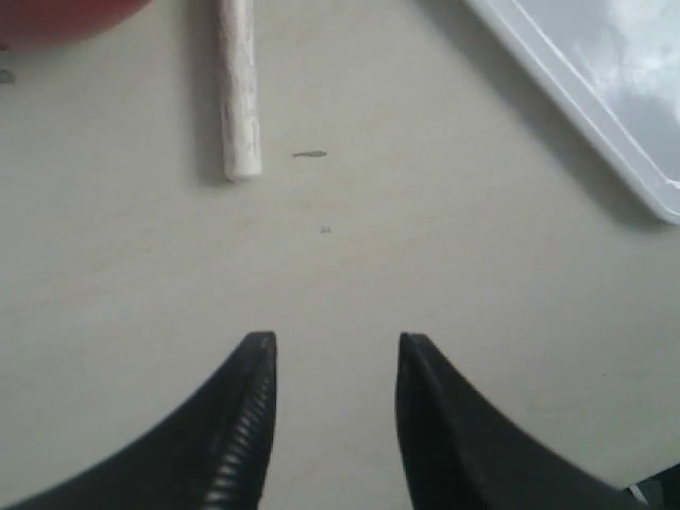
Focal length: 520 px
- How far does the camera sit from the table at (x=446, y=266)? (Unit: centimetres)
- It's 23.0 centimetres away.
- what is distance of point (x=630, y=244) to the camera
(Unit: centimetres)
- About 24.7 centimetres from the camera.
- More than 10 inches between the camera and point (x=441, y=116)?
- no
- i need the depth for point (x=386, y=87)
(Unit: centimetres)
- Depth: 21.2 centimetres.
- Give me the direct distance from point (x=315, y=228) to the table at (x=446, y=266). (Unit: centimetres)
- They're about 6.1 centimetres apart.
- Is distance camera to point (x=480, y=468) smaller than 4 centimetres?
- no
